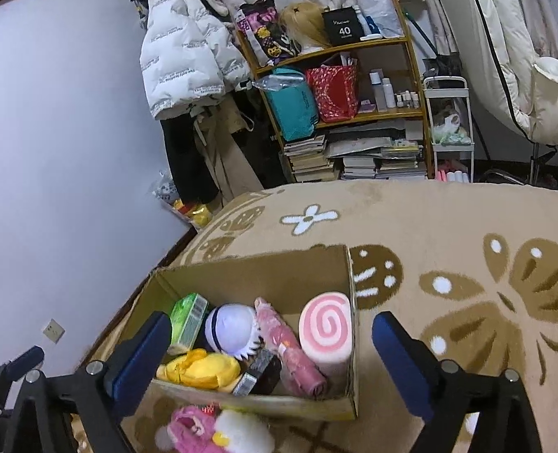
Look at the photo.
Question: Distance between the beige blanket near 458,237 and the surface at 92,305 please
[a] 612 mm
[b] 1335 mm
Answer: b

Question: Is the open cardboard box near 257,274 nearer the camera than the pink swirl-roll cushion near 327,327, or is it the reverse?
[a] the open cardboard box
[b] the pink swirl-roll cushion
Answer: b

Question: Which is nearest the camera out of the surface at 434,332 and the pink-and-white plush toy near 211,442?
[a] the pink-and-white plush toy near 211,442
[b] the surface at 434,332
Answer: a

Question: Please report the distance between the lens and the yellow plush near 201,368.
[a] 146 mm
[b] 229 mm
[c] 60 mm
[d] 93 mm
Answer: b

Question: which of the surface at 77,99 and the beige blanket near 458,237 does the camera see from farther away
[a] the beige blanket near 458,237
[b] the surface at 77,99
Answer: b

